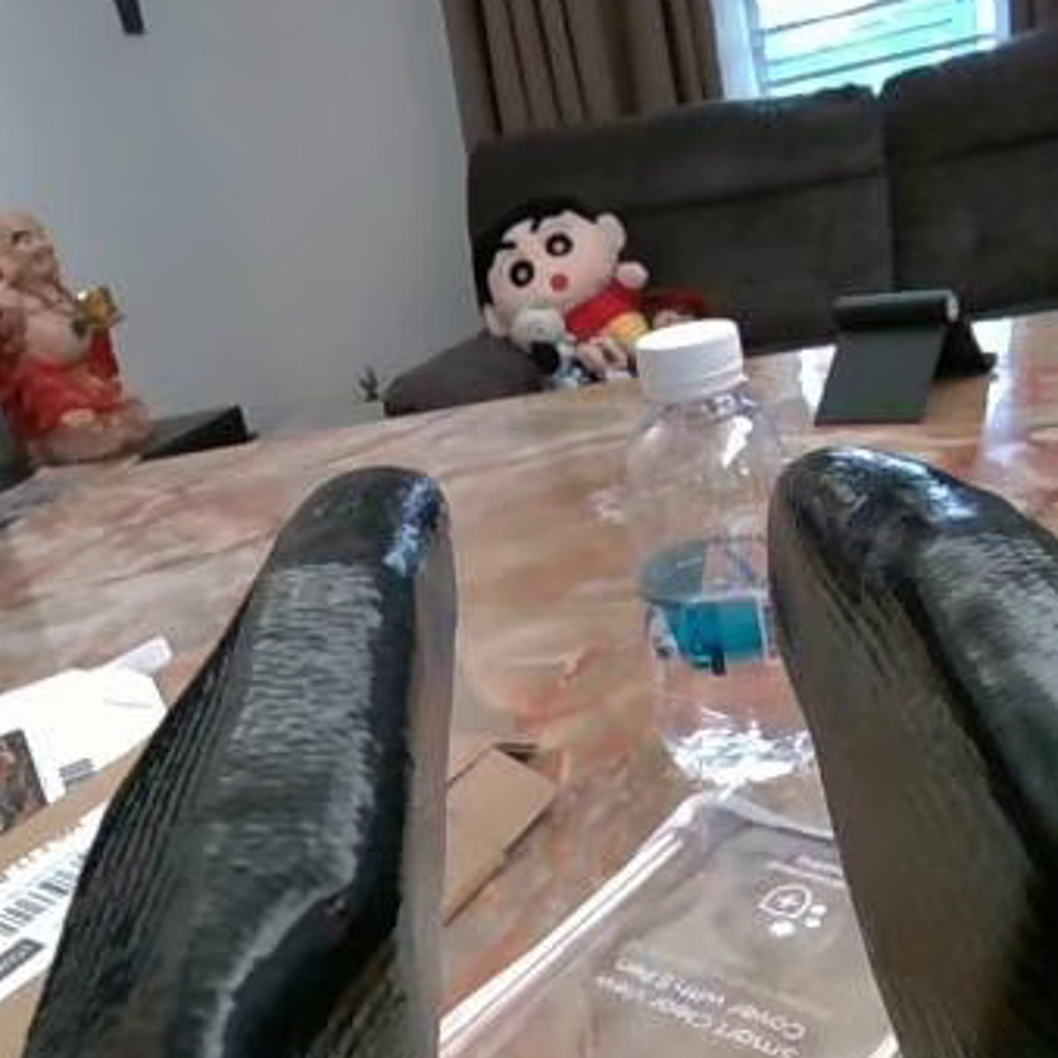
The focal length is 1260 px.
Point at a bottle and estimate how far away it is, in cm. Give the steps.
Pixel: (706, 457)
Edge pixels: (692, 324), (732, 784)
Apparent size = √((732 − 692)² + (784 − 324)²) = 462 px
Actual size ≈ 13.5 cm
Depth = focal length × actual size / apparent size = 1260 × 13.5 / 462 = 36.8 cm
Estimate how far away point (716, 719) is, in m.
0.371
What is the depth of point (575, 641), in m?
0.511
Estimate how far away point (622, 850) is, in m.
0.359
